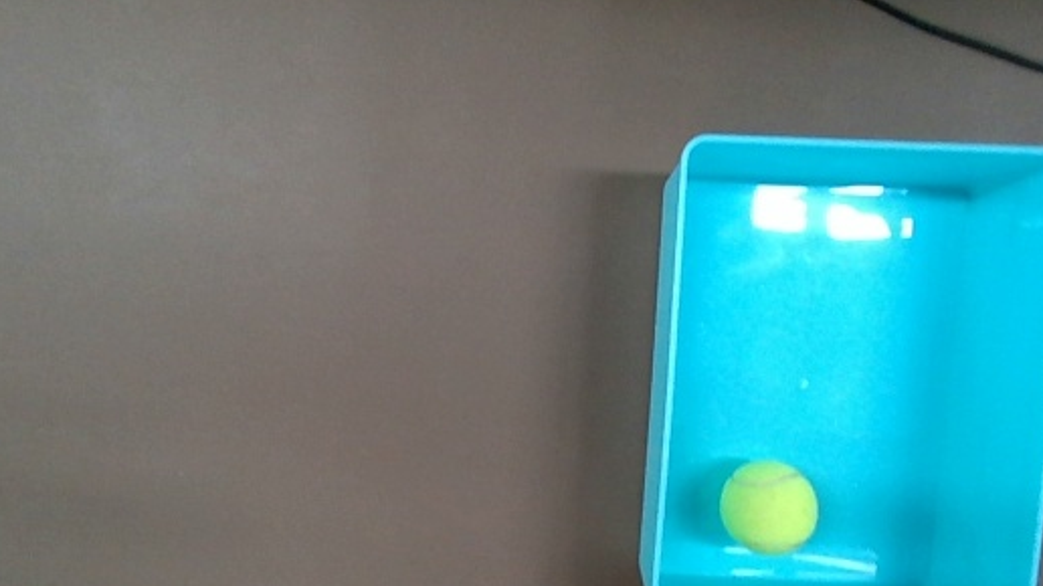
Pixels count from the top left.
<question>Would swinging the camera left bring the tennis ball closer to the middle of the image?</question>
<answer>no</answer>
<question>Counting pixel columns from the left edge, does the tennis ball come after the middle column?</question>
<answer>yes</answer>
